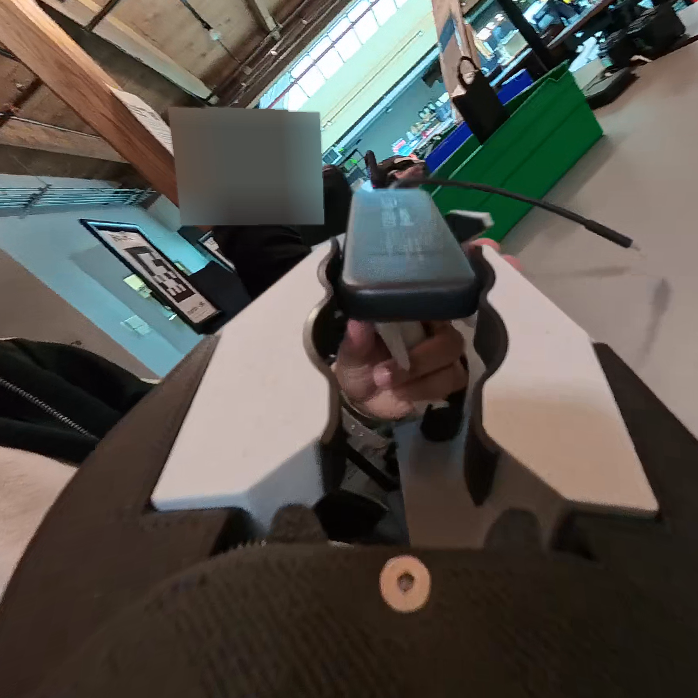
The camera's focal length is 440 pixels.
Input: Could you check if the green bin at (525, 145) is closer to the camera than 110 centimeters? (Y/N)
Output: Y
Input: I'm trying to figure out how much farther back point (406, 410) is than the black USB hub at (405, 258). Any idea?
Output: 14.3 centimeters more distance.
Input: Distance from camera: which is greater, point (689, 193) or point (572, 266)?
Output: point (572, 266)
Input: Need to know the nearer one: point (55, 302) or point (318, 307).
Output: That would be point (318, 307).
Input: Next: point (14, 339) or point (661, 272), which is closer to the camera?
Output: Point (661, 272), I think.
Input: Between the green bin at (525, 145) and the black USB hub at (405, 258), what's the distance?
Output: Roughly 44.6 centimeters.
